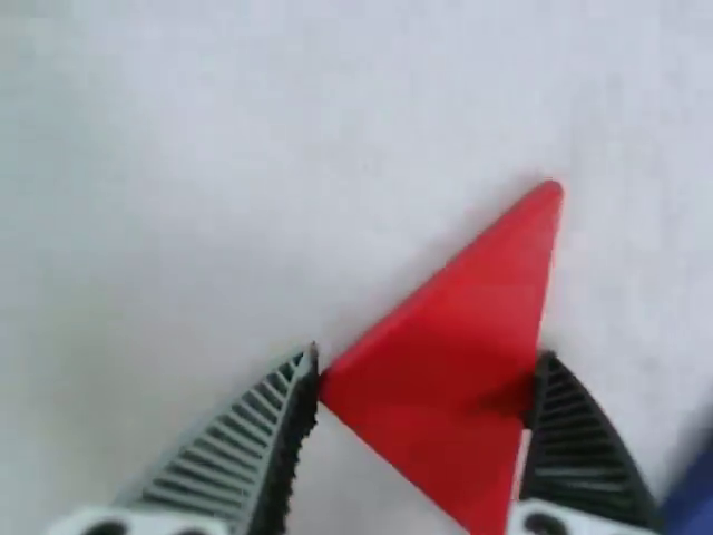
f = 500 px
> Depth of the surface at (623, 513) from the viewer (cm)?
7.7 centimeters
> What's the camera depth reading for the surface at (127, 405) (cm)?
12.1 centimeters
> How far is the surface at (514, 35) from me, looking through this camera (cm)?
9.0 centimeters
> In this picture, how far from the camera is the surface at (544, 331) (cm)?
11.0 centimeters
